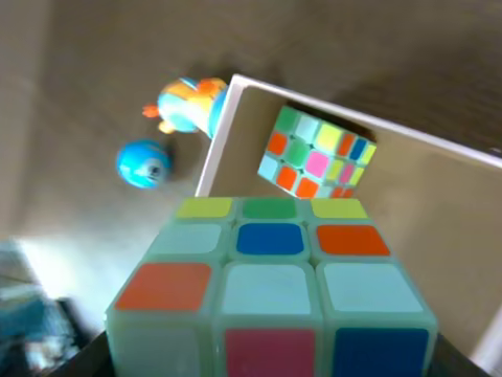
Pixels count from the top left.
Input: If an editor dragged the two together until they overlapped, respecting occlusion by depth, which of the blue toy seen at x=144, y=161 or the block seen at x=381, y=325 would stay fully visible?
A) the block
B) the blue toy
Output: A
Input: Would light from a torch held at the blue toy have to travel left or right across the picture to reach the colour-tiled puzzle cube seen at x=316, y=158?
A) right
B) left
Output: A
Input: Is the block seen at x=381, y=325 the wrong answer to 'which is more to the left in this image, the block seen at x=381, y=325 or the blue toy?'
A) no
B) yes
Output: B
